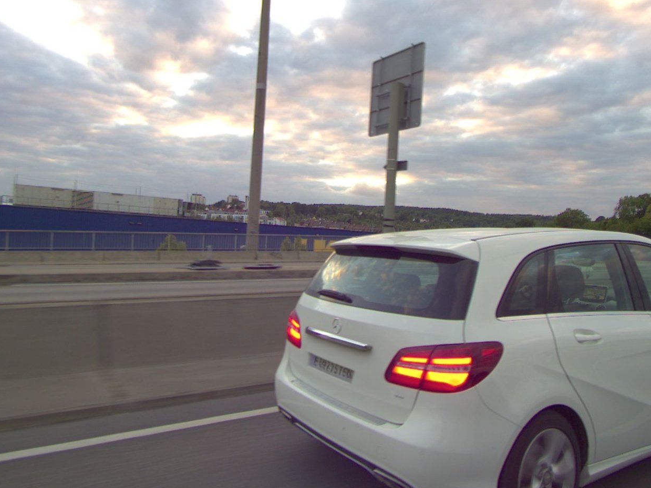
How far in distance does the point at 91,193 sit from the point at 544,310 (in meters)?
68.1

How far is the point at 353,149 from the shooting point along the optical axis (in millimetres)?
2340

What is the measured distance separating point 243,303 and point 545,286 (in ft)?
5.64

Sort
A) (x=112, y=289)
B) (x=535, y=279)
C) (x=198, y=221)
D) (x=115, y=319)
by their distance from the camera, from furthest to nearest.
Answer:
(x=198, y=221) → (x=112, y=289) → (x=115, y=319) → (x=535, y=279)

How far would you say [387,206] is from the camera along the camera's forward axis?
772 inches

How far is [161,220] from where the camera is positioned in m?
56.4

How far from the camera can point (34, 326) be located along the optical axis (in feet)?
14.7

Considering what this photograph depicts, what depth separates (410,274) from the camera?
2.37 meters

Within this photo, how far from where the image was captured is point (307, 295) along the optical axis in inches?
82.1

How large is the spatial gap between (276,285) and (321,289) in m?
0.19

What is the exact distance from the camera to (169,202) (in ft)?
227

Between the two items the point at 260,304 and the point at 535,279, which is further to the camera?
the point at 535,279

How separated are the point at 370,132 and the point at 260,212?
12.3 metres

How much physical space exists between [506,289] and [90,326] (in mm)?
3789

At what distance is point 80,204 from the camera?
205 ft

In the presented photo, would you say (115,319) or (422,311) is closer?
(422,311)

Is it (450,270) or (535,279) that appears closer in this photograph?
(450,270)

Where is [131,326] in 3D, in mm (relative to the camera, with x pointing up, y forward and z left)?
(-782, 4986, 1915)

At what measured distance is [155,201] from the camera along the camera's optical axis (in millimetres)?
68197

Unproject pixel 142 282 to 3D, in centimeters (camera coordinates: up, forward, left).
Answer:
(-98, 1349, 489)

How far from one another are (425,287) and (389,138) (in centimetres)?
1778

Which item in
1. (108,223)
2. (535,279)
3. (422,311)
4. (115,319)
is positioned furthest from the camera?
(108,223)

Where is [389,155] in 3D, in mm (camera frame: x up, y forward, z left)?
(3205, 19650, -2397)
